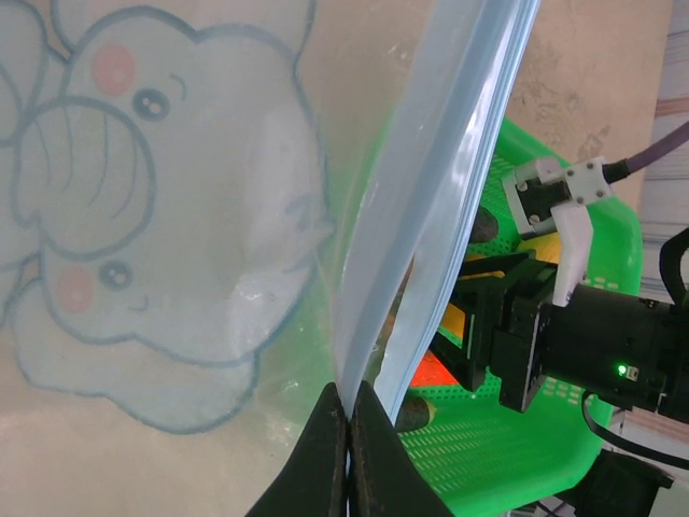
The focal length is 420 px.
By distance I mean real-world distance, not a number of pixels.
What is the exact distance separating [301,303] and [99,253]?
4.89 inches

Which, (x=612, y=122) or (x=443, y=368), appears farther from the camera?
(x=612, y=122)

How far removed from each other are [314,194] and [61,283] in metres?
0.155

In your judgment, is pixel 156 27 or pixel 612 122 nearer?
pixel 156 27

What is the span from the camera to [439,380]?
14.22 inches

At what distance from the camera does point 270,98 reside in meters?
0.270

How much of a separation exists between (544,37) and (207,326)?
444 mm

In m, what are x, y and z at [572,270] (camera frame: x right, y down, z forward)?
(0.121, 0.008, 0.217)

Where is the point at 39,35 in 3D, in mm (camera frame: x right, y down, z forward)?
(-142, -104, 196)

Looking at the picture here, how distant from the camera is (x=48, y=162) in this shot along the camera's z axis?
209mm

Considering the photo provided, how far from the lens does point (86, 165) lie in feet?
0.716

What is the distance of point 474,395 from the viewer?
1.422 feet

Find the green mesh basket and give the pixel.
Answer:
[517,453]

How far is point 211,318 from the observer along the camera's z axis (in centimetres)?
26.2

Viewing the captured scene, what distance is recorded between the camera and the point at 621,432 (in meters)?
0.729

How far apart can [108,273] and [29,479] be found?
0.365 ft

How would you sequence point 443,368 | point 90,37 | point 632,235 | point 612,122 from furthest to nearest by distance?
point 612,122 → point 632,235 → point 443,368 → point 90,37

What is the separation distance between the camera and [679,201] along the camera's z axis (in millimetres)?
675
